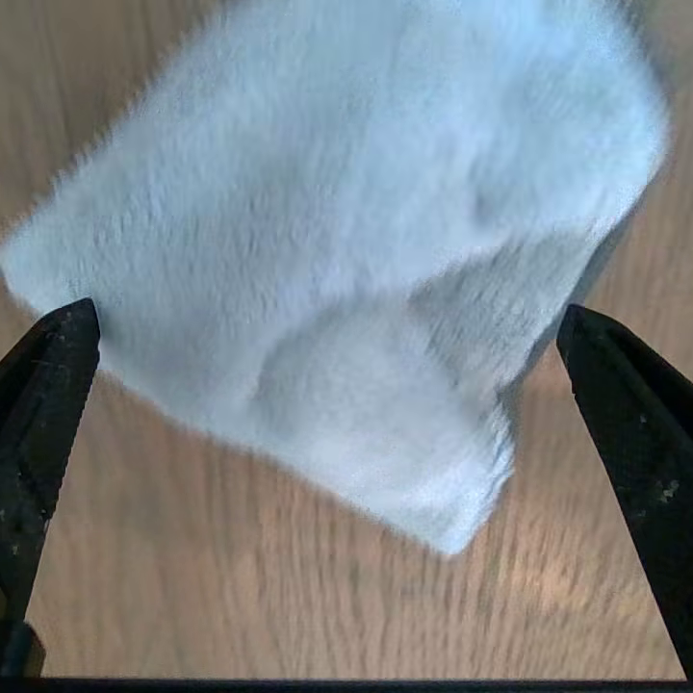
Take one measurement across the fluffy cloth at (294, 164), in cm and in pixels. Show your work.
Real size ≈ 11.7 cm
Endpoints: (148, 92), (566, 298)
Size in the image = sqrt((566 - 148)^2 + (298 - 92)^2) = 466 px
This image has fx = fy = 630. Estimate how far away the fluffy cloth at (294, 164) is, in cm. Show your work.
Distance from the camera = focal length * real size / size in the image = 630 * 11.7 / 466 = 15.8 cm
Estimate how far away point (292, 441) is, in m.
0.191
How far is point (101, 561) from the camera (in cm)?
25.7
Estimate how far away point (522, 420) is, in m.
0.188
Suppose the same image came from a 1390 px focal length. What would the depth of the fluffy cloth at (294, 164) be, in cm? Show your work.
Distance from the camera = focal length * real size / size in the image = 1390 * 11.7 / 466 = 34.9 cm
